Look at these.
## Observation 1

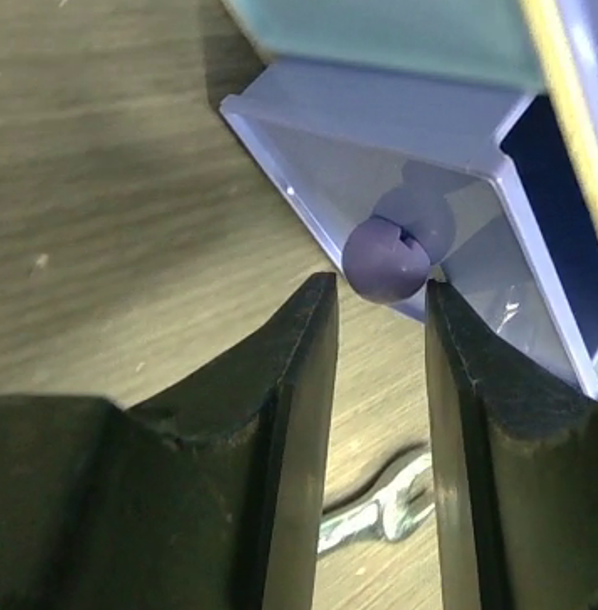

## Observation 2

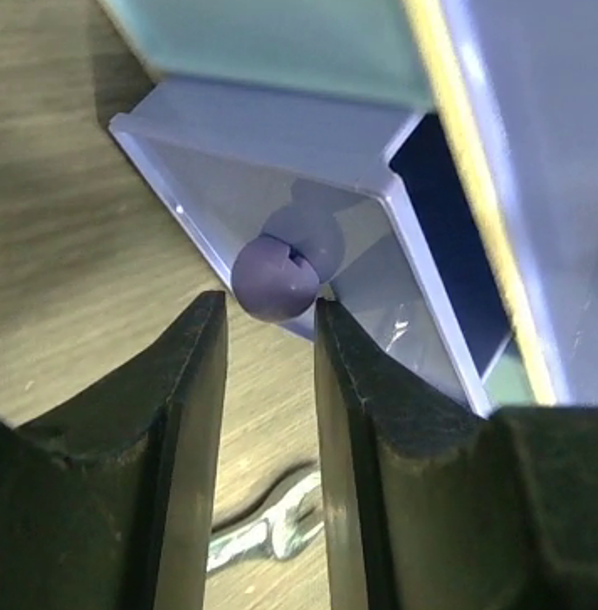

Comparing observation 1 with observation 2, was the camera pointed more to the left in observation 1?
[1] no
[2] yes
2
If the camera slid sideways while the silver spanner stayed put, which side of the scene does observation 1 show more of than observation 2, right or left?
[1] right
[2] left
2
